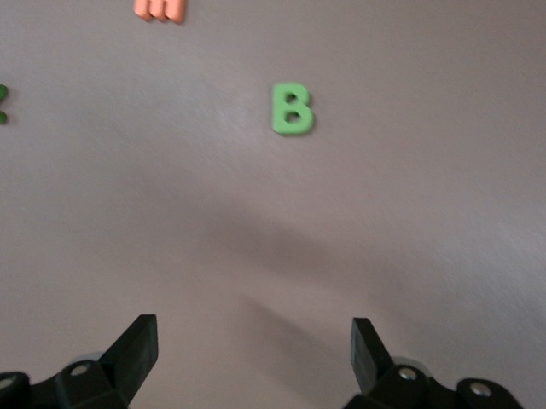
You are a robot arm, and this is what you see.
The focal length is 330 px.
[INFO] viewer distance to point (292, 256): 22.2 centimetres
[INFO] point (29, 130) to point (508, 317) straight line: 35.9 centimetres
[INFO] point (276, 249) to point (121, 123) straight line: 14.4 centimetres
[INFO] point (8, 162) ↔ point (20, 153) distance: 1.3 centimetres
[INFO] camera depth of point (276, 249): 22.4 centimetres
